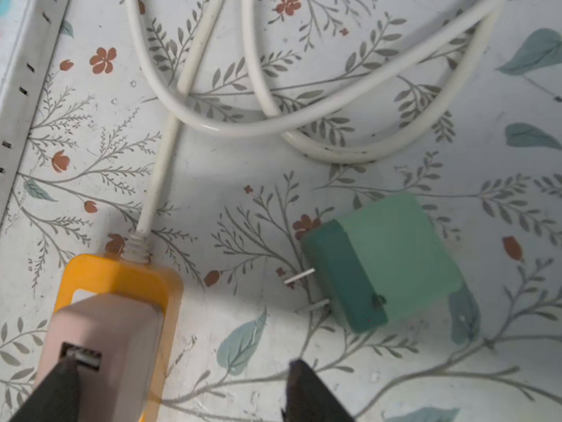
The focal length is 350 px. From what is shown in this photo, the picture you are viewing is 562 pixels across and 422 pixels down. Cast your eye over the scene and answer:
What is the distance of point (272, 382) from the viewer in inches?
6.68

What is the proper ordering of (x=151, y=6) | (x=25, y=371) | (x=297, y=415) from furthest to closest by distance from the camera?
(x=151, y=6) → (x=25, y=371) → (x=297, y=415)

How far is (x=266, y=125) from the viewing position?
0.170 m

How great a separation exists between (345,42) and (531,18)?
86 mm

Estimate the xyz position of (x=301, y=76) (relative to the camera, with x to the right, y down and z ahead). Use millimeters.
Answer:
(9, -67, 189)

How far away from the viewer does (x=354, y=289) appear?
0.152m

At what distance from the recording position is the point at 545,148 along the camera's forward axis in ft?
0.639

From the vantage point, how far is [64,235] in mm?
166

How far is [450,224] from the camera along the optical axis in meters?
0.187

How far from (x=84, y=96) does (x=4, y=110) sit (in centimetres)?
4.3

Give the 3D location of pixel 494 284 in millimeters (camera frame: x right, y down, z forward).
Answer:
(88, 29, 185)

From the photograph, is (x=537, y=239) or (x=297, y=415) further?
(x=537, y=239)

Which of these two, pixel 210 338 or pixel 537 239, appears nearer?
pixel 210 338

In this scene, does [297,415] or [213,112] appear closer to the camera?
[297,415]

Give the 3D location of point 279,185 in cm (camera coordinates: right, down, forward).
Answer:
(-0.3, -1.2, 18.1)

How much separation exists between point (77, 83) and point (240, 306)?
5.83 inches

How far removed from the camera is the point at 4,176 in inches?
6.08

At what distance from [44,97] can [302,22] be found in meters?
0.153

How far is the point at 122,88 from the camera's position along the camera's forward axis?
17.9 centimetres

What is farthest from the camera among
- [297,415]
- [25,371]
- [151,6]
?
[151,6]

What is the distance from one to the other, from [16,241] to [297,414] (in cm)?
16.5

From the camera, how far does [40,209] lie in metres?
0.166

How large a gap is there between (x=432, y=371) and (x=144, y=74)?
0.194 m
